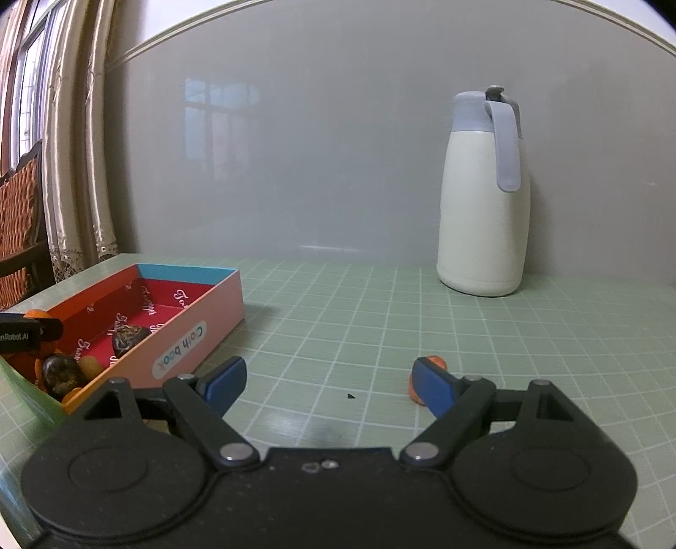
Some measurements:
[request] Depth reading at point (178, 224), in inches? Reply in plain English.
[reply] From the viewpoint of this photo, point (178, 224) is 25.4 in away.
[request] Camera distance of point (358, 243), in inches? Reply in plain English.
[reply] From the lens, point (358, 243) is about 21.5 in away.
[request] How much further away from here is point (106, 76) than point (483, 104), in inches? Reply in plain English.
[reply] Depth-wise, point (106, 76) exceeds point (483, 104) by 10.2 in.
